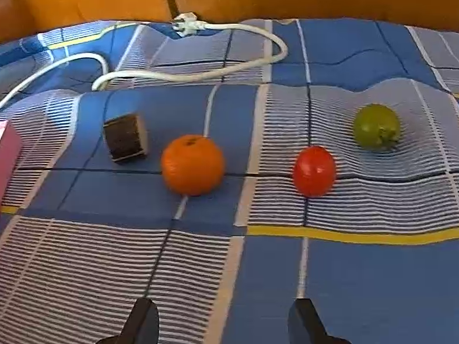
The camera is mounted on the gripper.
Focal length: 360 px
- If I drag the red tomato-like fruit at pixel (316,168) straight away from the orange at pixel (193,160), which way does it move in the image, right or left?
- right
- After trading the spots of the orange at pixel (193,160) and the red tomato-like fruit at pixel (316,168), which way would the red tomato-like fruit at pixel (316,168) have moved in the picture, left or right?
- left
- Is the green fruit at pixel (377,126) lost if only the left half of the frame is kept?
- yes
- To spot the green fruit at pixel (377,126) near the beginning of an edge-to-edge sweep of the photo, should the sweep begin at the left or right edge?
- right
